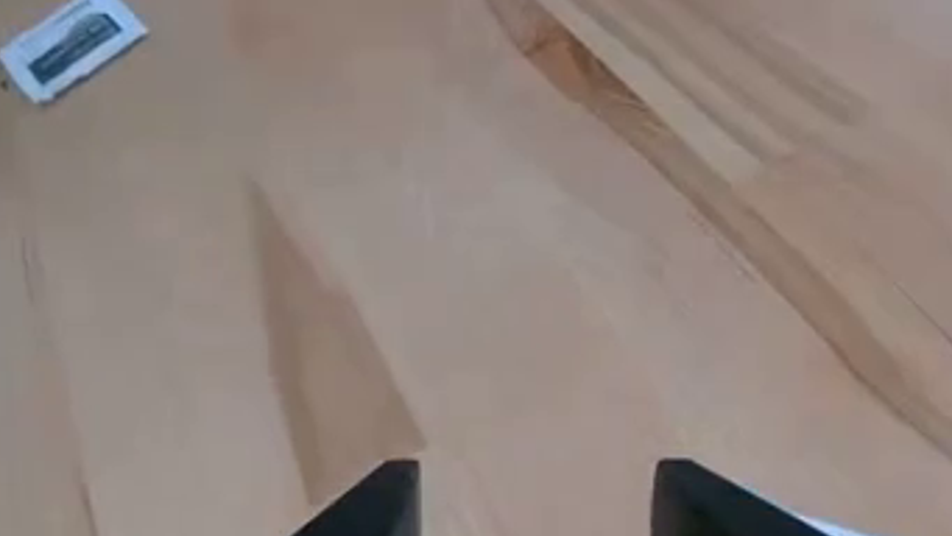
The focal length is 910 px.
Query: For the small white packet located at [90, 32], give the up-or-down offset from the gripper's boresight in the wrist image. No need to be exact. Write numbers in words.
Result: four centimetres up
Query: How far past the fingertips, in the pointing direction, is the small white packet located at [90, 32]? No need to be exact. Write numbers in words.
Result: twenty-seven centimetres
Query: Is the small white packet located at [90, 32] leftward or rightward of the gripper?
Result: left
